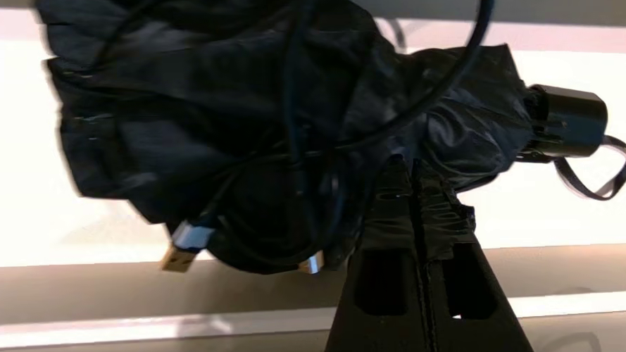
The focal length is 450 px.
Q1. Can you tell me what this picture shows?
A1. A gripper is up against a crumpled black fabric item that looks like a folded umbrella, with a dark cable looping across it.

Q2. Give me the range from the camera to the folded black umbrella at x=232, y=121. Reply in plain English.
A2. The camera is 16.7 cm from the folded black umbrella at x=232, y=121.

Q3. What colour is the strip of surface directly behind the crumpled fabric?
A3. White

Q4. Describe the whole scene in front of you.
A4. A bunched-up black fabric item, which looks like a folded umbrella with a dark handle and wrist strap at the right, fills much of the view. A dark cable loops in front of it, and small metallic pieces with blue and white parts show near its lower edge. My black gripper fingers reach in from the bottom, and the background has pale and greyish-brown horizontal bands.

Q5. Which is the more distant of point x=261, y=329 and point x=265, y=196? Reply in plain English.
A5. I think point x=261, y=329.

